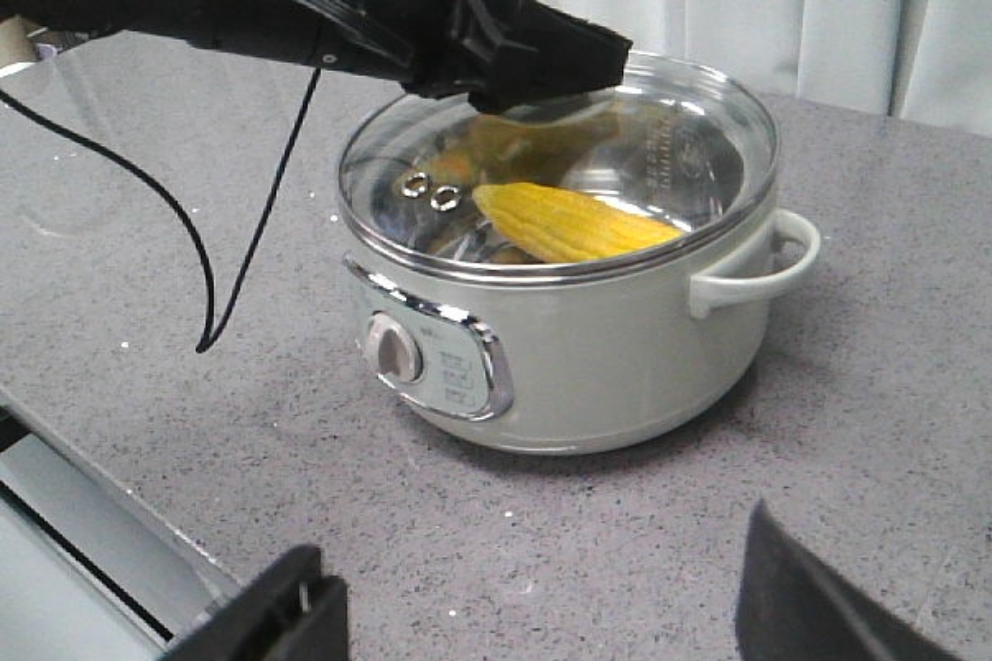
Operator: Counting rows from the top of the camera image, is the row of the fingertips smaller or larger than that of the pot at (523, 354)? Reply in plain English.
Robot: The row number is larger for the fingertips.
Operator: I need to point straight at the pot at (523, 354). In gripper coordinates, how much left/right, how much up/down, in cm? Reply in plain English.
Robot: Move the gripper 0.4 centimeters to the left and 5.3 centimeters down.
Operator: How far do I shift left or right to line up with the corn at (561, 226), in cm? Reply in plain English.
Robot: Something like 1.8 centimeters to the right.
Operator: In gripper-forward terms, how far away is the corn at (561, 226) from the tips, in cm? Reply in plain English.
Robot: 37.7 centimeters forward.
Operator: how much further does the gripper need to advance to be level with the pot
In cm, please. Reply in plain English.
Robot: 26.0 centimeters ahead.
